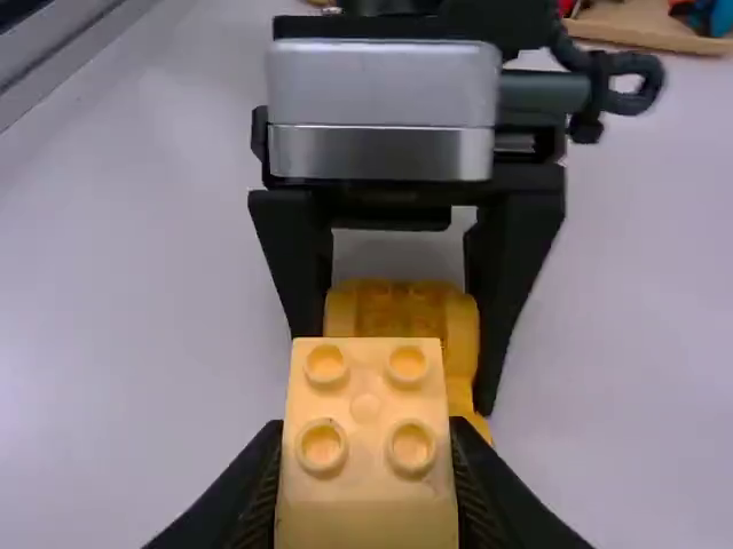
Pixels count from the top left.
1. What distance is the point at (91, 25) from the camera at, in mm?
316 mm
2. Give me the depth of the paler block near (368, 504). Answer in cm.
7.8 cm
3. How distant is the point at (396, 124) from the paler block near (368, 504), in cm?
8.7 cm
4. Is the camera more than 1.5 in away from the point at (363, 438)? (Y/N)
Y
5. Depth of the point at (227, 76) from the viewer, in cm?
31.3 cm
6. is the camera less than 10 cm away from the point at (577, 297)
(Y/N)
N
